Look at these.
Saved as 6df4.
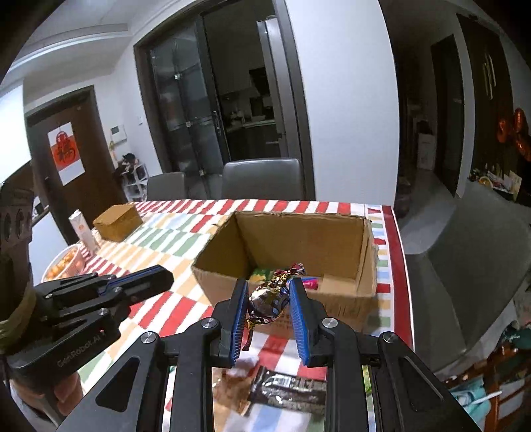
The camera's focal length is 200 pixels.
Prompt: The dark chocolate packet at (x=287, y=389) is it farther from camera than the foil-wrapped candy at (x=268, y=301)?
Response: yes

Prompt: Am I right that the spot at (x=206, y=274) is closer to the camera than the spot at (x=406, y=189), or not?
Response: yes

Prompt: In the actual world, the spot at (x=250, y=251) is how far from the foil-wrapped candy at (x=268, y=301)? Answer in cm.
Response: 30.2 cm

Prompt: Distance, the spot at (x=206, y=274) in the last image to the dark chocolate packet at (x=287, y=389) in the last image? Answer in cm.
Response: 19.6 cm

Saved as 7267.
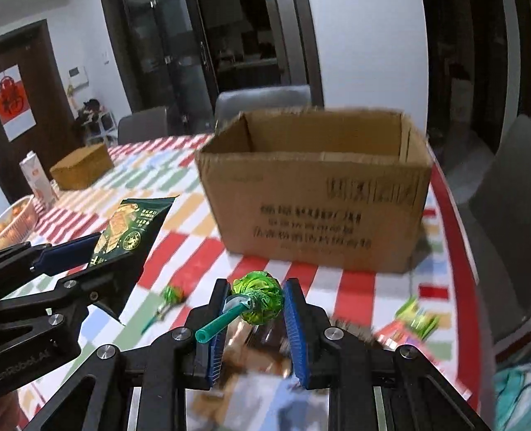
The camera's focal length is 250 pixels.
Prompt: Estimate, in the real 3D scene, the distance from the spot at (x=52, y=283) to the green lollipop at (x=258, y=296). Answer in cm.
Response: 47.1 cm

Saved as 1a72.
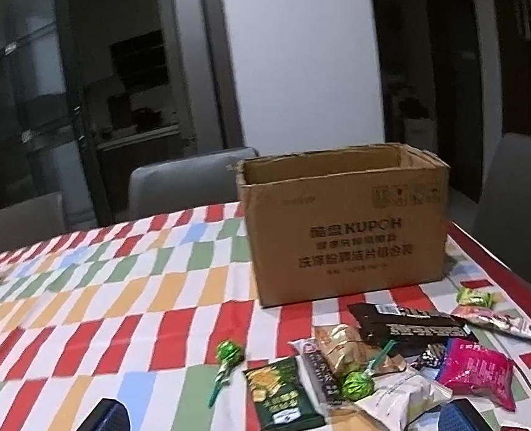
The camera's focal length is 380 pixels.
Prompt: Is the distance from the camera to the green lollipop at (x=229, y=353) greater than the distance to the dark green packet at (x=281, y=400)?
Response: yes

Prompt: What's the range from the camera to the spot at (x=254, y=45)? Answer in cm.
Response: 146.1 cm

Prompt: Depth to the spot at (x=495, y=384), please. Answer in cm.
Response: 24.0 cm

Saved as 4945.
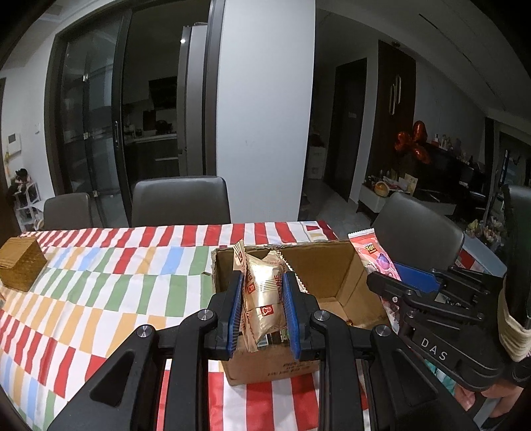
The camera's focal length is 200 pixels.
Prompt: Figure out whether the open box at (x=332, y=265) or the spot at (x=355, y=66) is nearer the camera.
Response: the open box at (x=332, y=265)

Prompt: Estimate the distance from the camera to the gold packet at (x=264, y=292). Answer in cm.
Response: 11.5 cm

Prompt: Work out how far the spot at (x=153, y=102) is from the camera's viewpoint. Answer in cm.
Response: 264.6 cm

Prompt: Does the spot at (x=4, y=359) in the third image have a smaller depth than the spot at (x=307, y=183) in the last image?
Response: yes

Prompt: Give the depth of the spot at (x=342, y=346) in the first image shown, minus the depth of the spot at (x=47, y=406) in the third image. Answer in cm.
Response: -25.3 cm

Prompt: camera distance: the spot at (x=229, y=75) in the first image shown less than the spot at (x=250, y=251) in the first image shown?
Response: no

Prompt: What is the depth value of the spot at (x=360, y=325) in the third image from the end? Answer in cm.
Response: 21.9 cm

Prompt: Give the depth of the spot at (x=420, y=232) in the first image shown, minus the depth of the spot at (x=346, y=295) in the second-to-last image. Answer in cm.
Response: 101.3 cm

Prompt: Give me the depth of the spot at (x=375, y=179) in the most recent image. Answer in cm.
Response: 210.8 cm

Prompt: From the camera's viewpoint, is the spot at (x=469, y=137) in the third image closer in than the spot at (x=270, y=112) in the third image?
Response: no

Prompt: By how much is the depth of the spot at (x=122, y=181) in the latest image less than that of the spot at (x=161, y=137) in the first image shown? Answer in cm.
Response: 49.2 cm

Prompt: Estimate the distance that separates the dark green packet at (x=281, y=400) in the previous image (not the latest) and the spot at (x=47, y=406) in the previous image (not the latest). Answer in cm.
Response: 25.5 cm

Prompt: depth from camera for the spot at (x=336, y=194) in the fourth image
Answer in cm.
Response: 296.0 cm

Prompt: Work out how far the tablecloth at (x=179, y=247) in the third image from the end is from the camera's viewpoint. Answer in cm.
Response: 37.5 cm

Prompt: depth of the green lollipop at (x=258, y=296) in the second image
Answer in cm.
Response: 11.1 cm

